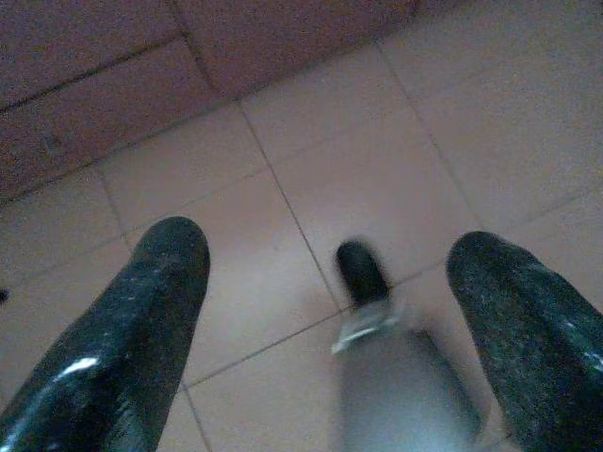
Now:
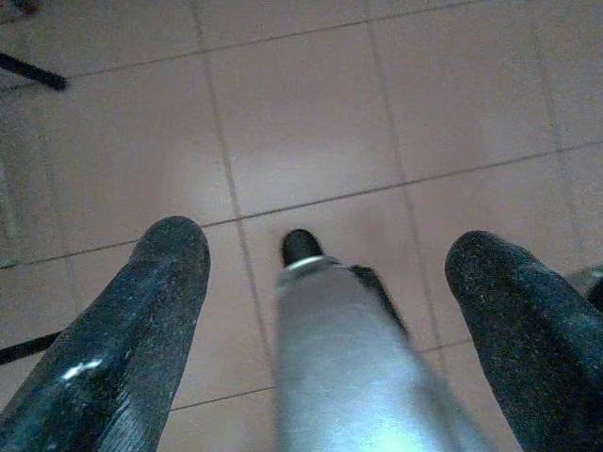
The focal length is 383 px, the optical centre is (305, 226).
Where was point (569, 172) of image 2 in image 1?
hidden
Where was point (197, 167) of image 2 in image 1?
hidden
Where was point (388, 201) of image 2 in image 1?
[322, 335]
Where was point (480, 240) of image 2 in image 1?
on the gripper
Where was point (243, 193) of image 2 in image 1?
hidden
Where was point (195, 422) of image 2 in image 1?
out of view
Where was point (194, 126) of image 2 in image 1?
hidden
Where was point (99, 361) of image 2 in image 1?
on the gripper
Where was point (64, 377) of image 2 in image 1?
on the gripper
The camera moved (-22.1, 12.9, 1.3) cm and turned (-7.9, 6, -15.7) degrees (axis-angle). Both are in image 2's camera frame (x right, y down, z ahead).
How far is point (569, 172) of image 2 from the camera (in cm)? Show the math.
Match in image 1: hidden, so can't triangulate
Estimated depth: about 67.8 cm
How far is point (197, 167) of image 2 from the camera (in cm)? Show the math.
Match in image 1: hidden, so can't triangulate
Estimated depth: about 63.9 cm
